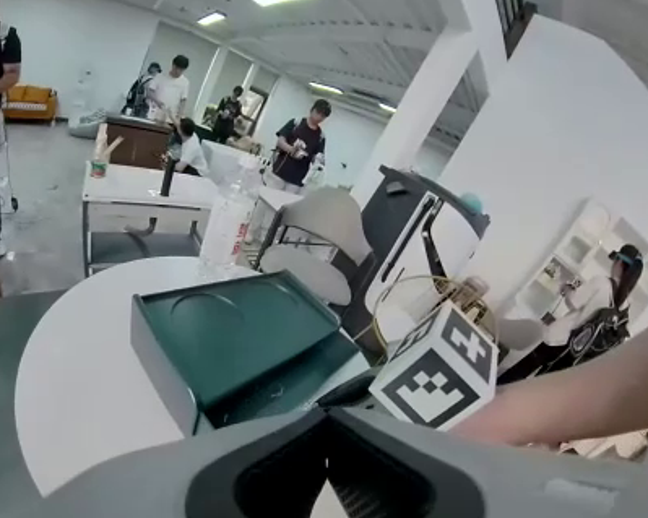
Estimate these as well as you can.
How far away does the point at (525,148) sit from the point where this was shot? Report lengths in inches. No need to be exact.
Depth: 79 in.
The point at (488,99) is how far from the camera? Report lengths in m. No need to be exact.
Depth: 2.19 m.
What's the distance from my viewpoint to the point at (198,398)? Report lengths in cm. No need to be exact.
Around 18 cm.
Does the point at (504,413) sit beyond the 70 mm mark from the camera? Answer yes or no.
yes
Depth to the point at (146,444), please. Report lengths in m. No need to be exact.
The depth is 0.17 m.
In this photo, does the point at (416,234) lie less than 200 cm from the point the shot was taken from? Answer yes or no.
yes
